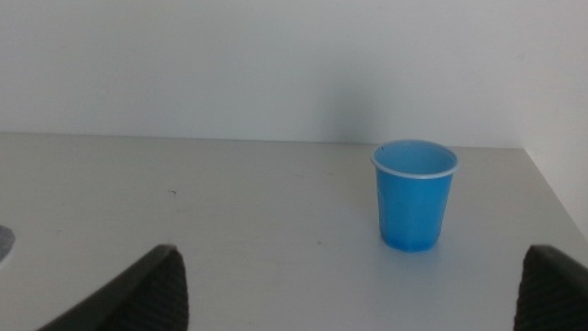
Q: Length of the cup? [centimeters]
A: It comes to about 9.6 centimetres.
Q: Grasp planning: width of the cup? [centimeters]
A: The cup: about 5.7 centimetres.
Q: Depth estimate for the cup, please. [centimeters]
A: Depth: 42.8 centimetres.
